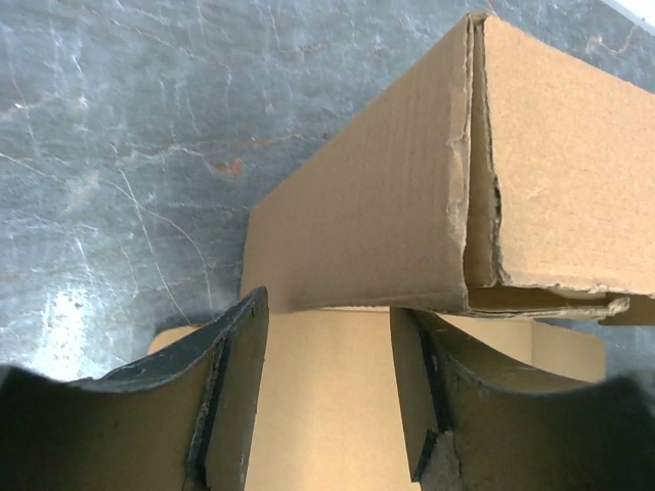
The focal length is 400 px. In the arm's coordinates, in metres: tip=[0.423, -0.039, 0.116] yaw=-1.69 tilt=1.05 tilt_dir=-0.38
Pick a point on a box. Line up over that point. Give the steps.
Box: pixel (485, 191)
Spot straight below the gripper: (327, 298)
Offset right in the picture ≈ -0.001 m
Offset up in the picture ≈ 0.021 m
Picture right, in the arm's axes = (cos(yaw), sin(yaw)) = (cos(-1.69), sin(-1.69)) = (-0.119, -0.993)
Picture up, in the arm's axes = (-sin(yaw), cos(yaw)) = (0.993, -0.119)
Move = offset right * picture right + offset up * picture up = -0.001 * (-0.119, -0.993) + 0.021 * (0.993, -0.119) = (0.021, -0.002) m
New position = tip + move = (0.423, -0.039) + (0.021, -0.002) = (0.444, -0.041) m
Length of the move = sqrt(0.021^2 + (-0.002)^2) = 0.021 m
Lined up before moving (within 0.02 m)? 0.021 >= 0.02, so no
